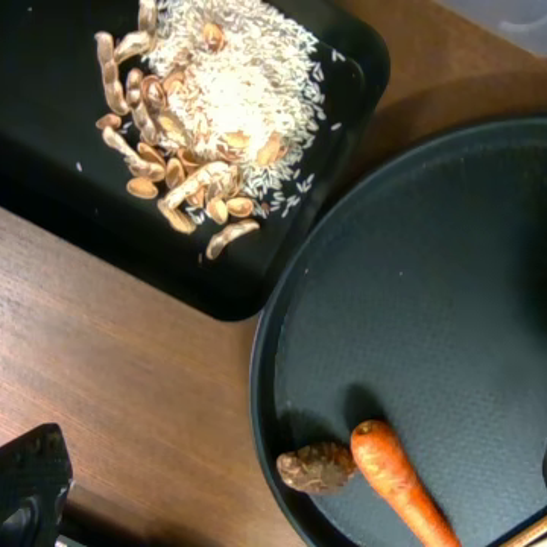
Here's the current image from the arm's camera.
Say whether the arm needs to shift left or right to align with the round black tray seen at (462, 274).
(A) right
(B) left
A
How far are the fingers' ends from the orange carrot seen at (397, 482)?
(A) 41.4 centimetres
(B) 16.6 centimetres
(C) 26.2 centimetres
C
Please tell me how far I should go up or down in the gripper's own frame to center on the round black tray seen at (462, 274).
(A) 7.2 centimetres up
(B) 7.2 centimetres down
B
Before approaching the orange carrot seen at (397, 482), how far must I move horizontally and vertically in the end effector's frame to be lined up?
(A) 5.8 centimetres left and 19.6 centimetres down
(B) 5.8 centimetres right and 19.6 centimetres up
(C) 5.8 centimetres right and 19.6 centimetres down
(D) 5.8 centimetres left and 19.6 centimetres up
C
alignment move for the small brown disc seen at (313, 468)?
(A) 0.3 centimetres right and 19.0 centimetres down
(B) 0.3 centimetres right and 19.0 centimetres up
A
